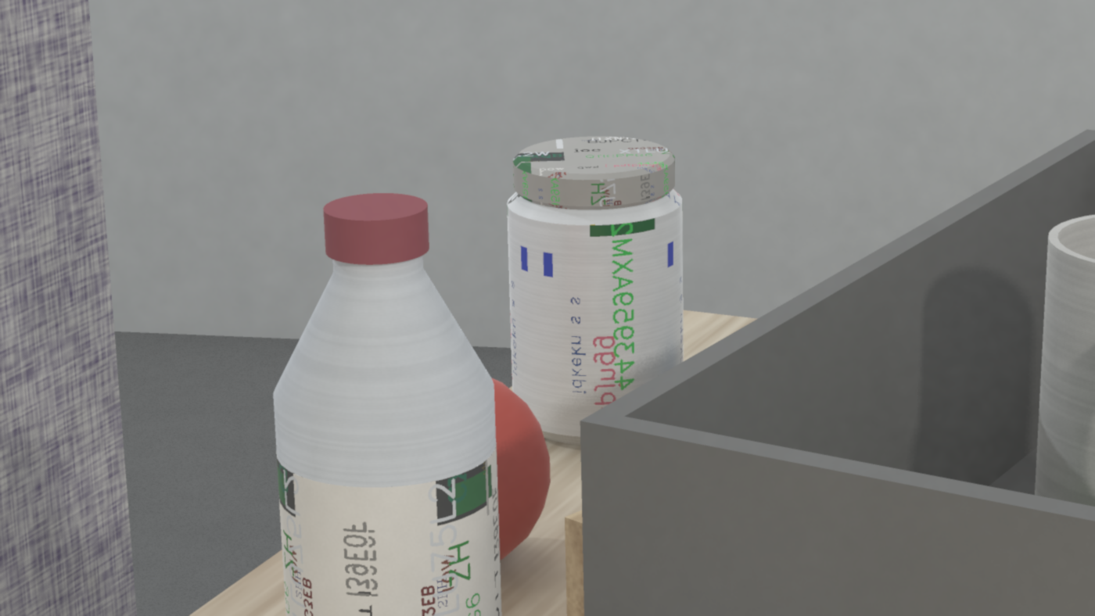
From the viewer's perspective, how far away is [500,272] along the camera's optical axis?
3.349 m

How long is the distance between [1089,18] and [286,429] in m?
2.498

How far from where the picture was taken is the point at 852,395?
34.84 inches

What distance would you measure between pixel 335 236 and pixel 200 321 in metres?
2.754

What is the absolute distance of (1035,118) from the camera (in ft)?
10.333

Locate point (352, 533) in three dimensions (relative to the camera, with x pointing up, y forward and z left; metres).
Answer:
(-0.065, 0.737, 0.056)

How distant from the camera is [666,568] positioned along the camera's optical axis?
2.447 feet

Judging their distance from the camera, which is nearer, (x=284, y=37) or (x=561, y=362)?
(x=561, y=362)

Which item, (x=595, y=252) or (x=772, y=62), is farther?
(x=772, y=62)

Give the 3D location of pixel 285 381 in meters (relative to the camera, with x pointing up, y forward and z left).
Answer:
(-0.021, 0.746, 0.076)

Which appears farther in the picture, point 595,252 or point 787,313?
point 595,252

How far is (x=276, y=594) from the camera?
931mm

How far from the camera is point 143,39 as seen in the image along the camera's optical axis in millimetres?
3349

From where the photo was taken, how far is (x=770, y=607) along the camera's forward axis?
0.730 metres

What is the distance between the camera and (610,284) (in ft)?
3.415

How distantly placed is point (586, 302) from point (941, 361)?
0.532 ft

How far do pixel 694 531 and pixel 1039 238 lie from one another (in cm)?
32.9

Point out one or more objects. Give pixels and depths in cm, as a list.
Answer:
- jar (592, 275): 103.9 cm
